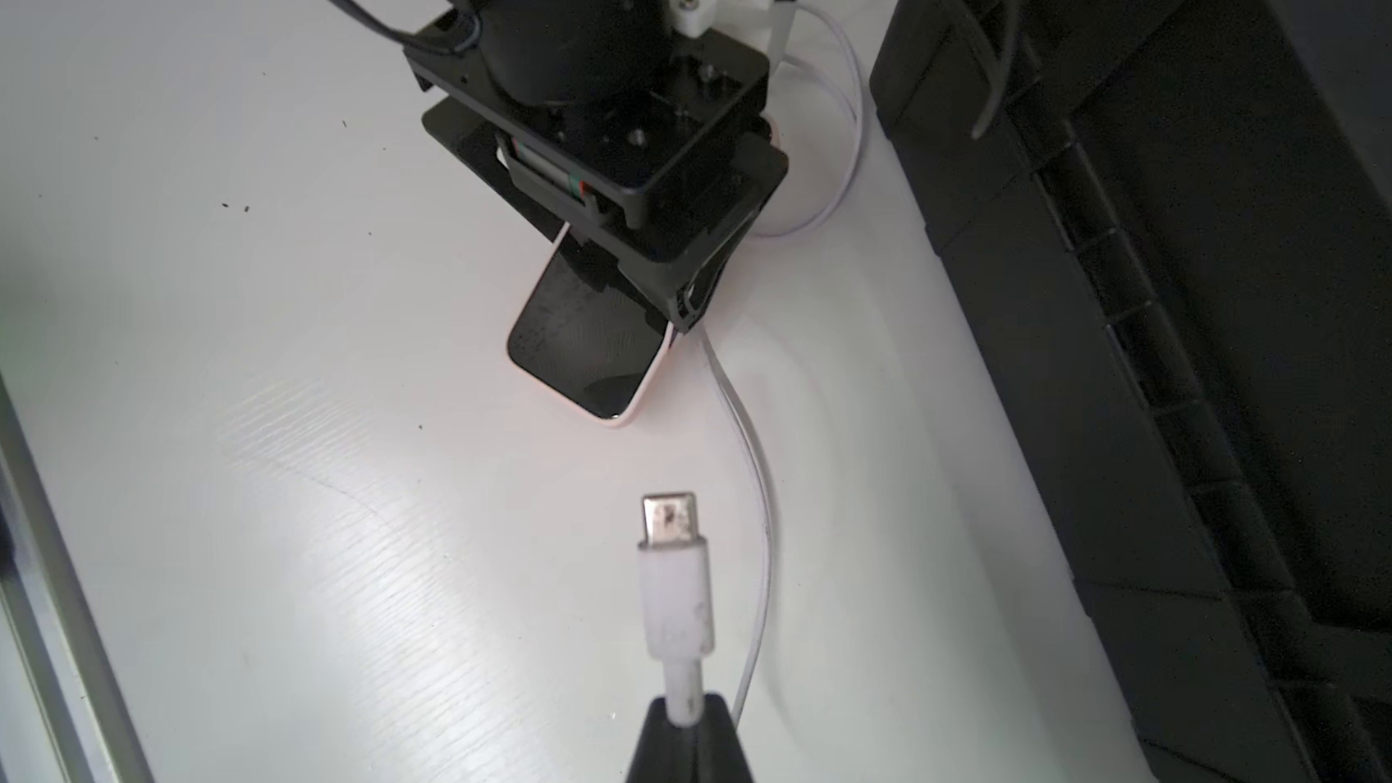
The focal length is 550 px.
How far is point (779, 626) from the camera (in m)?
0.271
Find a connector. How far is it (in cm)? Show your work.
Position in the image: (675, 552)
Opposite edges: (668, 494), (685, 726)
Apparent span = √((685 − 668)² + (726 − 494)²) = 233 px
Physical span ≈ 3.3 cm
Depth = focal length × physical span ÷ apparent span = 550 × 3.3 ÷ 233 = 7.8 cm
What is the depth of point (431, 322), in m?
0.290
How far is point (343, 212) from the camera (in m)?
0.300
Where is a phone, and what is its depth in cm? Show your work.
Position in the image: (587, 340)
Opposite edges: (533, 291), (655, 372)
Apparent span = √((655 − 533)² + (372 − 291)²) = 146 px
Physical span ≈ 7.4 cm
Depth = focal length × physical span ÷ apparent span = 550 × 7.4 ÷ 146 = 27.9 cm
